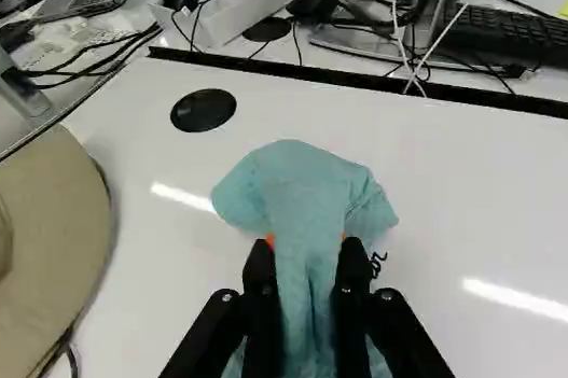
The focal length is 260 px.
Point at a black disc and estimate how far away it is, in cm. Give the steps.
Position in the image: (204, 109)
Edge pixels: (173, 122), (234, 98)
Span in the image = sqrt((234 - 173)**2 + (122 - 98)**2) = 66 px
Actual span ~ 8.4 cm
Depth = focal length * actual span / span in the image = 260 * 8.4 / 66 = 33.1 cm
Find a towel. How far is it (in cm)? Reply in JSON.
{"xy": [290, 190], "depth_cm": 15.2}
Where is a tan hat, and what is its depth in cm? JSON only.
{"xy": [29, 224], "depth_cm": 21.6}
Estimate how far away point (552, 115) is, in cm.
32.1
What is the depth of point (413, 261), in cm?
21.8
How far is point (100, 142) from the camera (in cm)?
31.4
